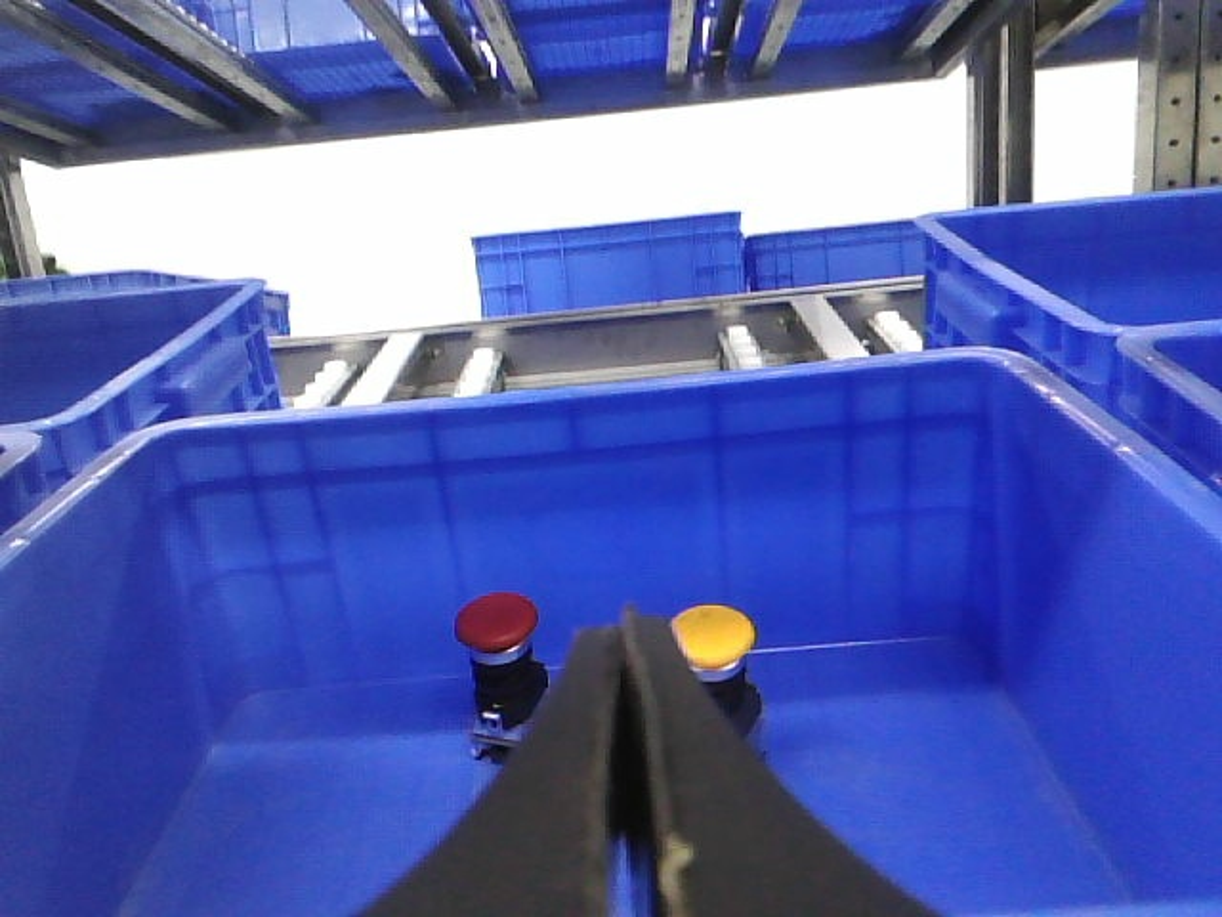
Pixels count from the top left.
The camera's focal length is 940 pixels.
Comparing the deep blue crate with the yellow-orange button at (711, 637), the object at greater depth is the deep blue crate.
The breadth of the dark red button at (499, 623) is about 0.038 metres.
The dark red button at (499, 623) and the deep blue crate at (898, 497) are 0.209 metres apart.
